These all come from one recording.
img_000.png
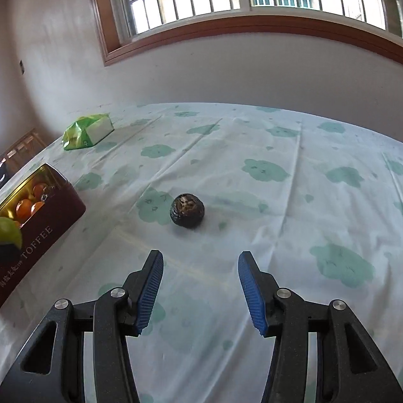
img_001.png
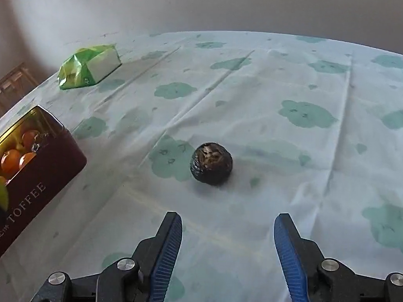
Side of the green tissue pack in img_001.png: left.
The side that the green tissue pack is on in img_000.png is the left.
